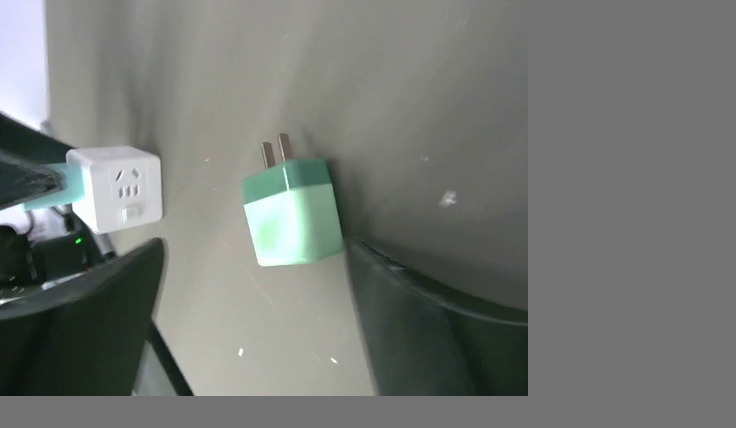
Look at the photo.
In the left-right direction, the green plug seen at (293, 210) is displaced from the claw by 1.6 cm right.
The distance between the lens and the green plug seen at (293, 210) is 14.0 cm.
